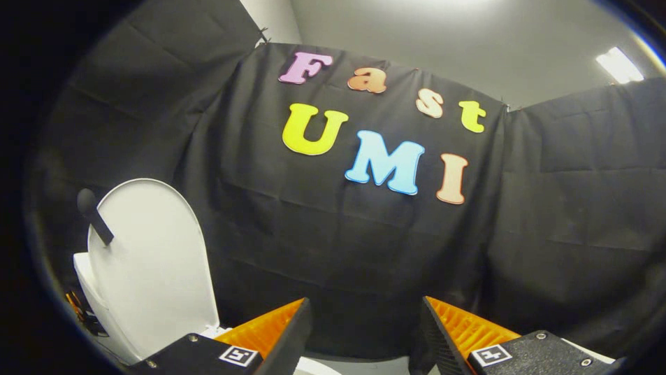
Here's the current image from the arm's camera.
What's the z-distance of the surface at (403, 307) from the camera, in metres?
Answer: 0.948 metres
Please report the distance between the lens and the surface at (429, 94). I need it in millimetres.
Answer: 1189 millimetres
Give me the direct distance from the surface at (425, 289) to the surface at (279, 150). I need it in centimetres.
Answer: 108.7 centimetres
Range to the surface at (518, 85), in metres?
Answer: 1.249 metres
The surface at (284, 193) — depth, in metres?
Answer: 1.063 metres
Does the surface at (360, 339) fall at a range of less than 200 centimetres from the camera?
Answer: yes
